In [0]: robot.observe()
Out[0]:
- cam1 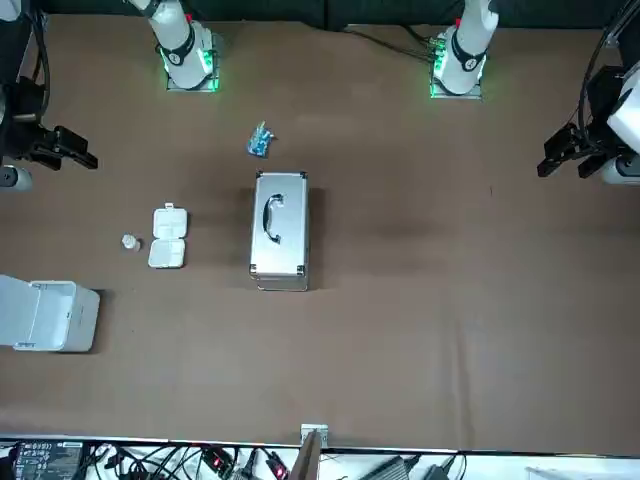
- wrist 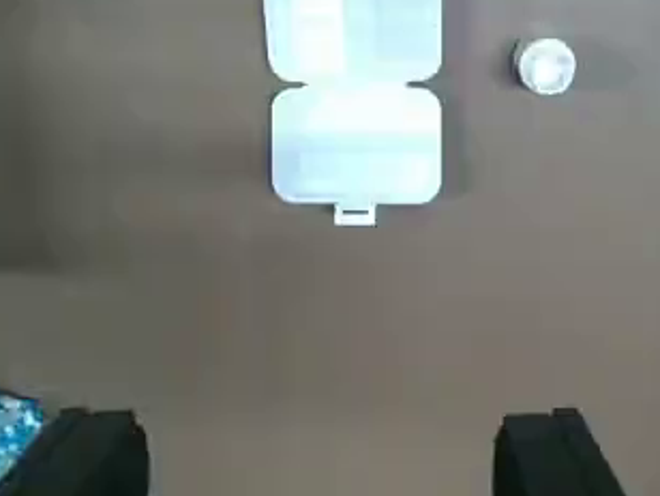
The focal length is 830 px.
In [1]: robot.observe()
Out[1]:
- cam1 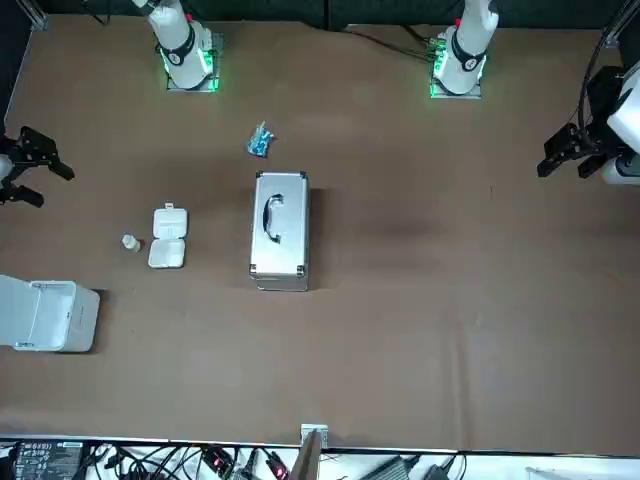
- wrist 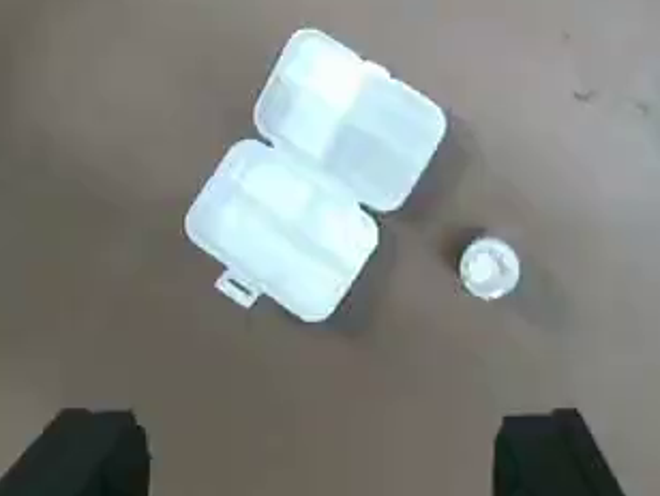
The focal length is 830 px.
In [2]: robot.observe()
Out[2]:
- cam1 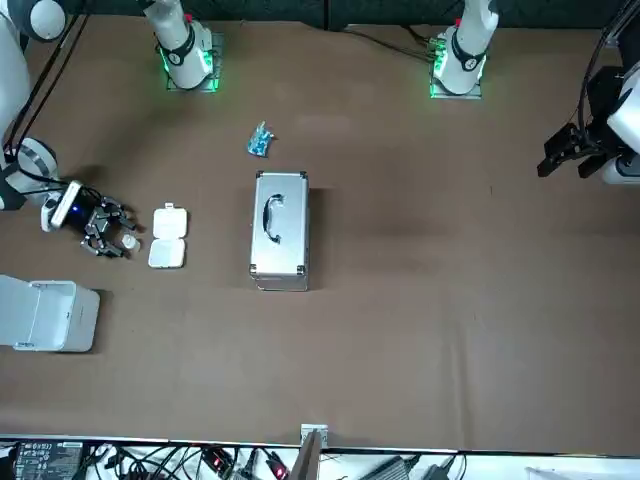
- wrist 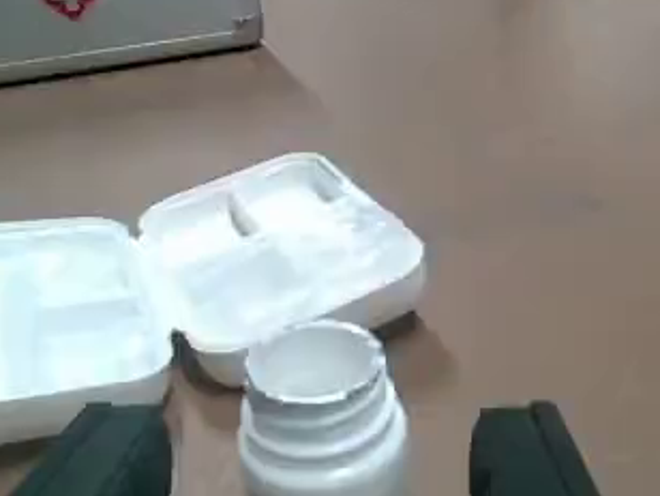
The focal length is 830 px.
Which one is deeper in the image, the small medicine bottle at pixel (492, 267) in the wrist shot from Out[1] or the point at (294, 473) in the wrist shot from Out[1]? point at (294, 473) in the wrist shot from Out[1]
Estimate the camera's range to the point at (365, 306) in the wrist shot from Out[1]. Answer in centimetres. 52.8
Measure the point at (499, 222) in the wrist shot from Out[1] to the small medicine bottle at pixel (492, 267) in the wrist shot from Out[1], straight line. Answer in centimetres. 5.3
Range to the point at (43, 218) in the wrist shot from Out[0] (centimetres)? 60.1
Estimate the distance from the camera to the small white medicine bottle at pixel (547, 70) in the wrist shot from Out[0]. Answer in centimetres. 47.0
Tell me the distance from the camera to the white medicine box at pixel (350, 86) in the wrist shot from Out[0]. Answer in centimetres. 52.5
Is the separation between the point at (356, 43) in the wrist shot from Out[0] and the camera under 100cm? yes
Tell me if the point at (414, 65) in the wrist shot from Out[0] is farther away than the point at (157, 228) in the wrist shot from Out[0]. no
